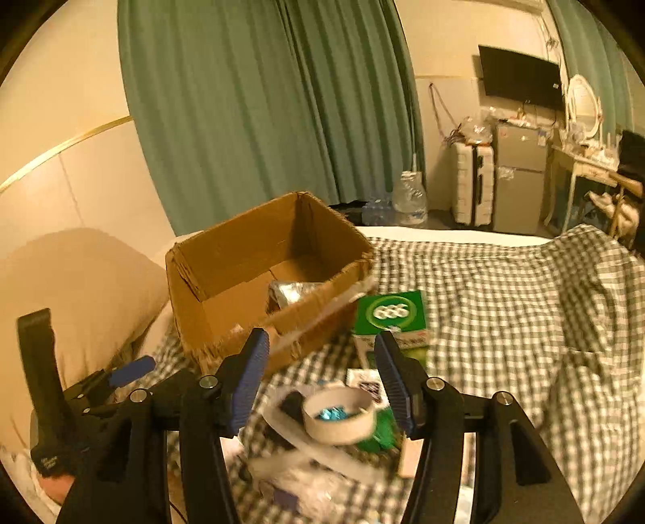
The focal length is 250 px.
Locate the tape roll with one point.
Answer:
(339, 415)

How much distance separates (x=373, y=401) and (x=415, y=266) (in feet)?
0.96

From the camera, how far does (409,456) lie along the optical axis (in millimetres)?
196

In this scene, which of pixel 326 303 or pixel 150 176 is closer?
pixel 326 303

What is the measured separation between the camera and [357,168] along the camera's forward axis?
210.3cm

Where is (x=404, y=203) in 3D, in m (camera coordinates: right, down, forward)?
(0.533, -0.427, 1.521)

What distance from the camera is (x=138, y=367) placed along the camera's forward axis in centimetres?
18.8

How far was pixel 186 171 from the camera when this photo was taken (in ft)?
3.11

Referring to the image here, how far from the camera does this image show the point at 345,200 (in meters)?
2.33

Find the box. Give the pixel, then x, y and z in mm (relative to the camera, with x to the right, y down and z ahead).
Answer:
(258, 278), at (-129, 19, 490)

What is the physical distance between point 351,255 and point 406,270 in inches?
5.52

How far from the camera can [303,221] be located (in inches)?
18.81

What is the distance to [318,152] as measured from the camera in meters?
2.08

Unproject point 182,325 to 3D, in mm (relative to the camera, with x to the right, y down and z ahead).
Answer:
(-169, 68, 260)

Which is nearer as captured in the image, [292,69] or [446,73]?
[446,73]

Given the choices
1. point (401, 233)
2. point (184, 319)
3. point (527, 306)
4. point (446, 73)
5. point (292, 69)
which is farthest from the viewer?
point (292, 69)

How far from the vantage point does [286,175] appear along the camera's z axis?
175.2cm

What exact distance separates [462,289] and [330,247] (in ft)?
0.81

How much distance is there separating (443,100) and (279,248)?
6.050ft
